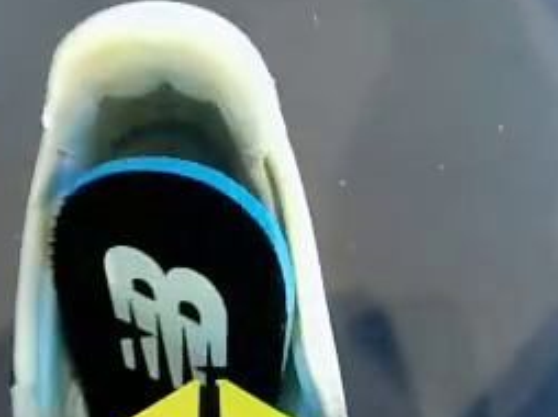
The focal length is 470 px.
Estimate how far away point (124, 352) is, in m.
0.115
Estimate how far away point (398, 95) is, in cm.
21.4
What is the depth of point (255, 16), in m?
0.213
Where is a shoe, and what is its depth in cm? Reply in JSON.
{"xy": [168, 251], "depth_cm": 10.0}
